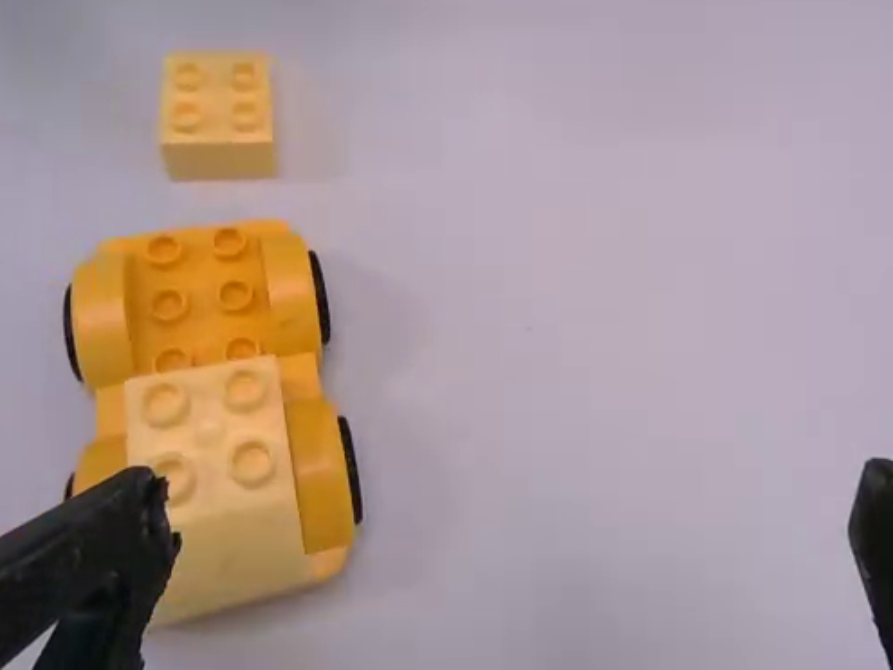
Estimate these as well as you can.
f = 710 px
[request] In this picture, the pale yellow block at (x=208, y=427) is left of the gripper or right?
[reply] left
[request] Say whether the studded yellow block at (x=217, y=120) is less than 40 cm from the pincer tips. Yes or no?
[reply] Yes
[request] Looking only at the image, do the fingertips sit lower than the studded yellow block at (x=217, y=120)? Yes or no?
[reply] Yes
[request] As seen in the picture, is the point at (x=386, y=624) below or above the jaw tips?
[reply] Below
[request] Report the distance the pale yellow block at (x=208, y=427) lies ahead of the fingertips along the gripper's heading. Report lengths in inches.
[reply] 1.9
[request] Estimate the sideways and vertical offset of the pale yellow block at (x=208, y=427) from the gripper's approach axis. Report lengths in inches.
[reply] 2.5 left and 1.1 down
